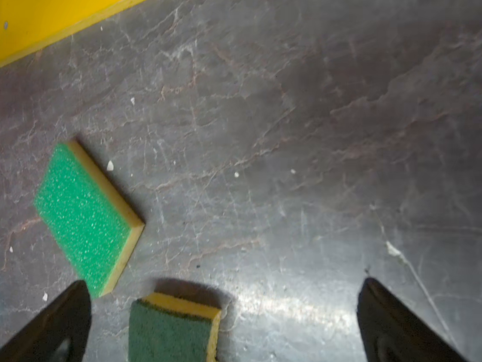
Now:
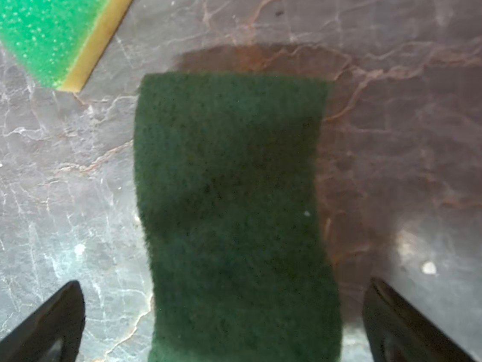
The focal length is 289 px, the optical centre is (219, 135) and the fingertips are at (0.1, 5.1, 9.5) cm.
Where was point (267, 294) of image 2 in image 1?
out of view
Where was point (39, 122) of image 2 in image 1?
[94, 303]
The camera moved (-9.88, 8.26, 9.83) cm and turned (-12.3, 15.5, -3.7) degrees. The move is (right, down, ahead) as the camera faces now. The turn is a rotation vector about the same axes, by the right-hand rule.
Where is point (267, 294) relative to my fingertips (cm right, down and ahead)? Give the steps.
In image 1: out of view, so can't triangulate
Depth ≈ 9.9 cm
Right of the camera ≈ 1.6 cm
Down from the camera ≈ 5.1 cm
Offset = (right, down, depth) - fingertips = (1.6, 5.1, 9.9) - (0.1, 5.1, 9.5) = (1.5, 0.0, 0.4) cm
If I closed now, would that point be between the fingertips? yes
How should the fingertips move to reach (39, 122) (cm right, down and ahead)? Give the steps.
In image 1: (94, 303)
Lens distortion: small, but non-square pixels can throw off triangulation
Depth ≈ 14.4 cm
Right of the camera = (x - centre x) × depth / focal length = (39 - 219) × 14.4 / 289 = -9.0 cm
Down from the camera = (y - centre y) × depth / focal length = (122 - 135) × 14.4 / 289 = -0.6 cm
Offset = (right, down, depth) - fingertips = (-9.0, -0.6, 14.4) - (0.1, 5.1, 9.5) = (-9.1, -5.7, 4.9) cm
If I closed now, would that point be between the fingertips? no
